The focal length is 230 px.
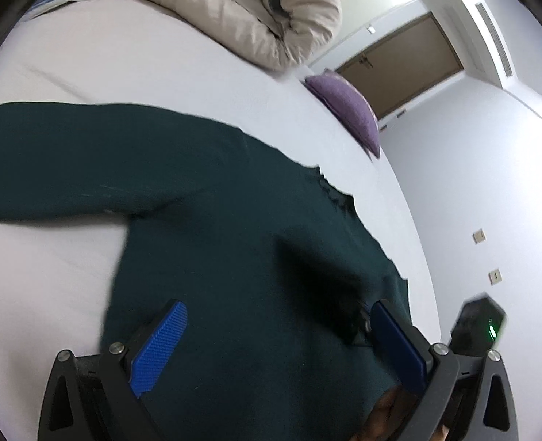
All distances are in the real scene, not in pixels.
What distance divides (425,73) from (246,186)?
287.4cm

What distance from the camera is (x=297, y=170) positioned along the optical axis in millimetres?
324

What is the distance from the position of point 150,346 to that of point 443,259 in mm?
1744

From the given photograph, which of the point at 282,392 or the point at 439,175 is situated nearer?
the point at 282,392

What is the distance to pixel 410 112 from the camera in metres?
2.074

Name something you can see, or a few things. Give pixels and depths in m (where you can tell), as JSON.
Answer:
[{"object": "purple cushion", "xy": [350, 106], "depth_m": 0.697}, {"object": "white bed", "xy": [131, 66], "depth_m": 0.192}, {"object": "rolled beige duvet", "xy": [262, 22]}, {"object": "dark green long-sleeved sweater", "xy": [211, 201], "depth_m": 0.188}]

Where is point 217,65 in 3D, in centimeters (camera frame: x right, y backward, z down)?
(-9.9, -33.2, -28.6)

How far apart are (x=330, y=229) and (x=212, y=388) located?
25.2cm

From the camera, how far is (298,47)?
40.3 centimetres

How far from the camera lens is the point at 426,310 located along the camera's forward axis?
0.571m

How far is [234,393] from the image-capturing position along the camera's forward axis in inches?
4.70

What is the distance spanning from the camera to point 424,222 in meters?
1.515

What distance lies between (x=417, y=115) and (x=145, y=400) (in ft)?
9.495

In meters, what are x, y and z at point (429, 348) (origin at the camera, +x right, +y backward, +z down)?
(0.061, -0.059, 0.048)

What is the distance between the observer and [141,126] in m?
0.168

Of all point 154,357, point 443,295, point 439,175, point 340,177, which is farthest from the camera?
point 439,175

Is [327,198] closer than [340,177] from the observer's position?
Yes

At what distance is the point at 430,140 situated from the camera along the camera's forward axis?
5.622ft
